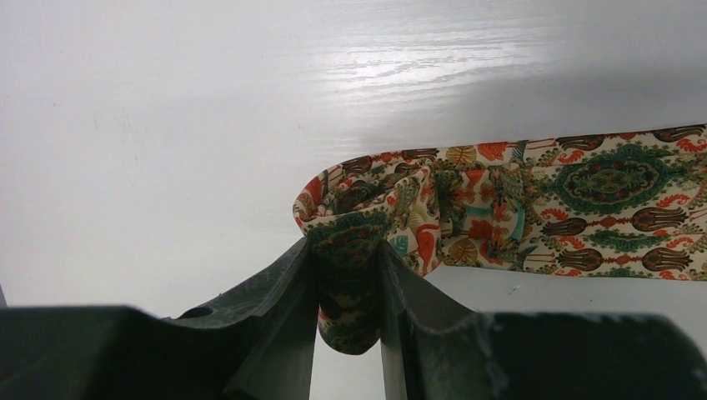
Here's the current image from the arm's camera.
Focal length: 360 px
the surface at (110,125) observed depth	25 cm
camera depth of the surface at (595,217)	16 cm
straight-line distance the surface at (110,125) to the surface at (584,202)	29 cm
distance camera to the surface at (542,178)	17 cm
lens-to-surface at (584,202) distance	16 cm
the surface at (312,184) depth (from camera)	14 cm
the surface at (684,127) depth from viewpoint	15 cm
